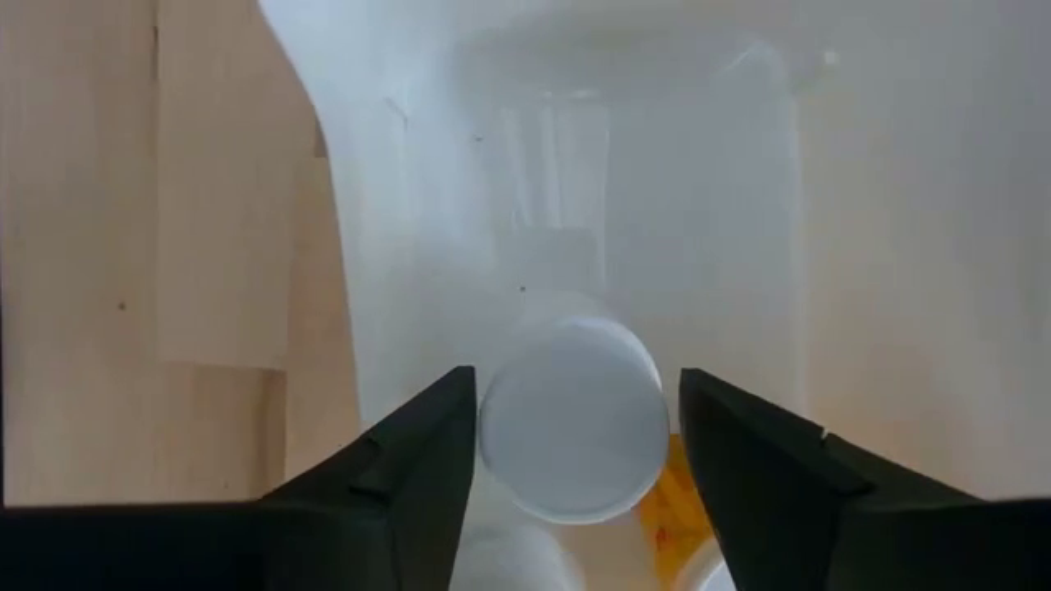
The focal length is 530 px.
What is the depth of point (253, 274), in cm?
17.1
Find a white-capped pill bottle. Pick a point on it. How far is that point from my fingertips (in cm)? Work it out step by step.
Where the fingertips would meet: at (585, 387), depth ≈ 10.9 cm
White-capped pill bottle: at (573, 421), depth ≈ 9.2 cm
Ahead = object depth - fingertip depth = 9.2 - 10.9 = -1.7 cm
Right of the fingertips ≈ -0.4 cm
Down from the fingertips ≈ 0.3 cm
Straight-line distance = √(ahead² + right² + down²) = √((-1.7)² + (-0.4)² + 0.3²) = 1.8 cm
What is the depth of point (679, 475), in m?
0.14
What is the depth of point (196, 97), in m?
0.17
